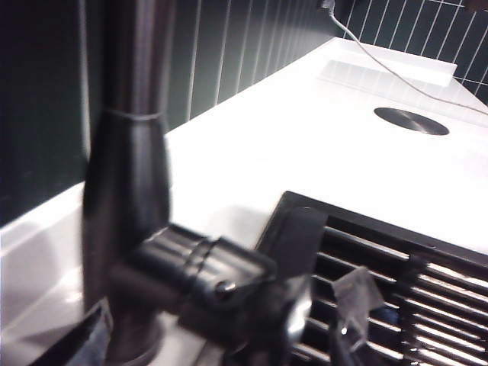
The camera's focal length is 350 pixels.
TCP advance needed to reach the faucet located at (146, 264) = 0.05 metres.
the faucet located at (146, 264) horizontal side vs hand = Left.
